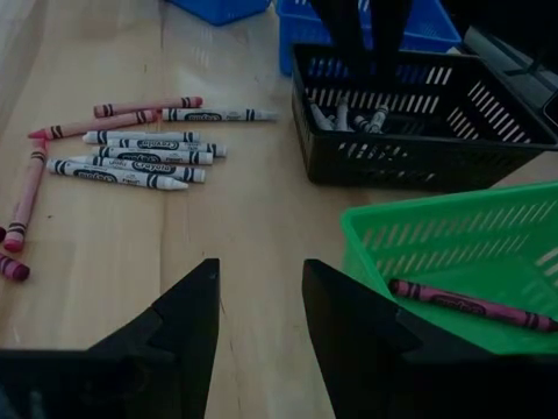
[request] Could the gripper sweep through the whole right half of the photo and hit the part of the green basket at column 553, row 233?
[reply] yes
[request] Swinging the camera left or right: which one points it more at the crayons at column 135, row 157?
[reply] left
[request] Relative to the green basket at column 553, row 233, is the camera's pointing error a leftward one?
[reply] yes
